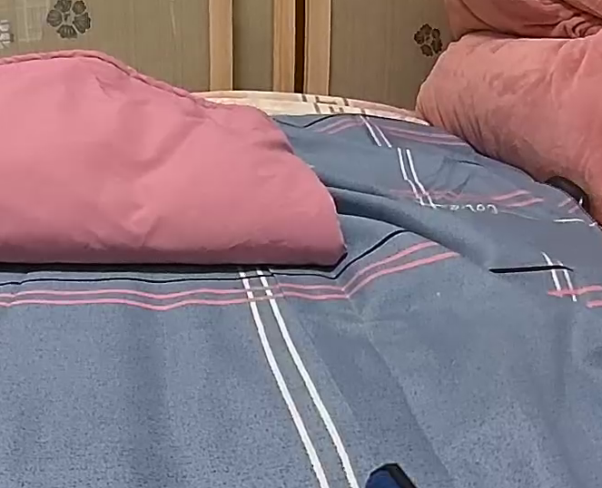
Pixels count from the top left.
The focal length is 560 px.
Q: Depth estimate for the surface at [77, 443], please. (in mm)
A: Close to 226 mm.
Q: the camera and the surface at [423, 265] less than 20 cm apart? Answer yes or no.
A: No.
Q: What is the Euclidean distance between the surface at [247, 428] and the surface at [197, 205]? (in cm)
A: The distance is about 20.4 cm.
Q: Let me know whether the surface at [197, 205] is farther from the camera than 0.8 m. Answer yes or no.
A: No.
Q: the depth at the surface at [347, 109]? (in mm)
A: Its depth is about 1133 mm.
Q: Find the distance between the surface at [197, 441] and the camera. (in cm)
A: The depth is 24.2 cm.
